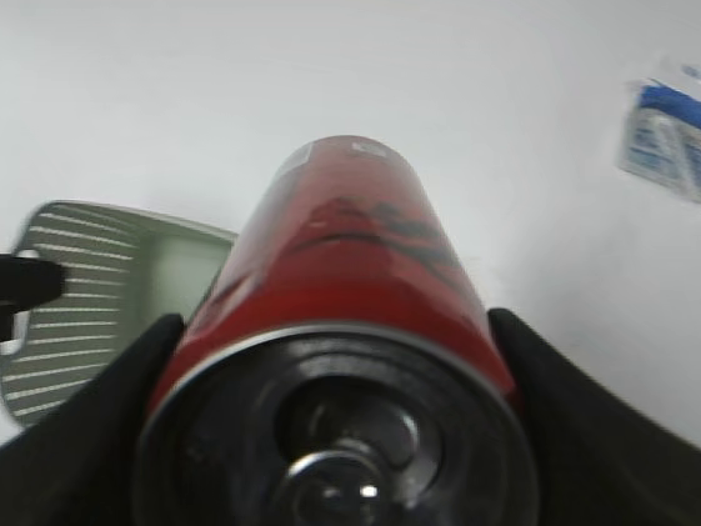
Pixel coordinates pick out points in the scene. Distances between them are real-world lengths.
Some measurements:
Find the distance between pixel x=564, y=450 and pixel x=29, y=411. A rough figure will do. They're about 42 cm apart.
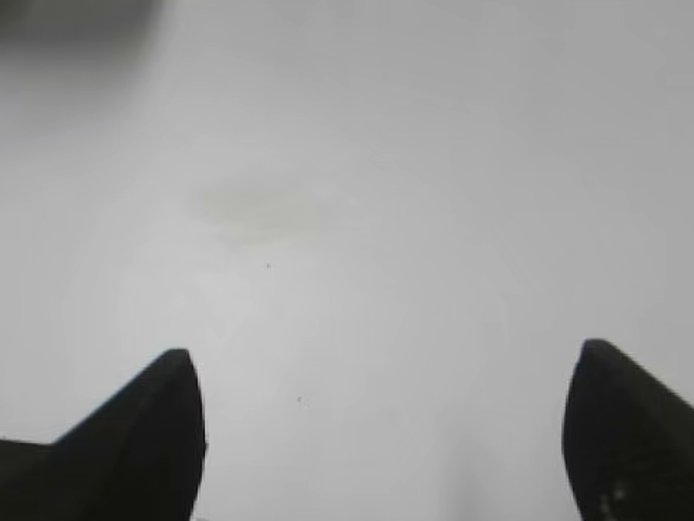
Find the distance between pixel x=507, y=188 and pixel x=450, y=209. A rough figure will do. They're about 3 cm apart.
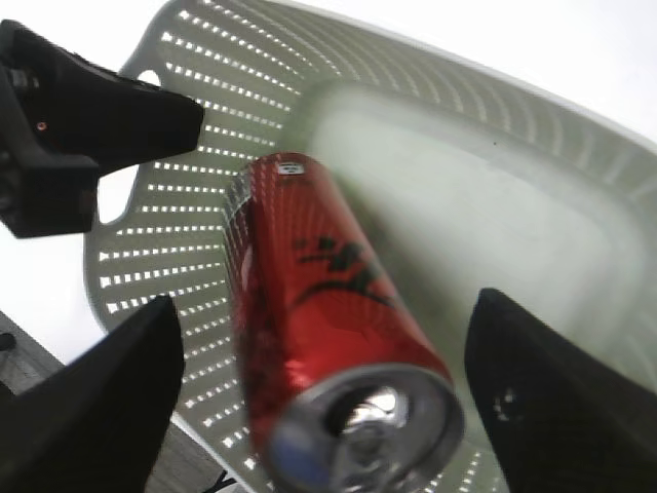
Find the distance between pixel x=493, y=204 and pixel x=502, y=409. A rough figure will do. They're about 16 cm apart.
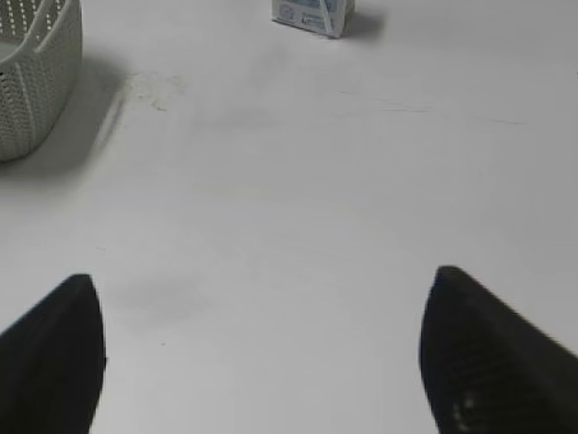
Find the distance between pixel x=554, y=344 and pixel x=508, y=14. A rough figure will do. They're about 52 cm apart.
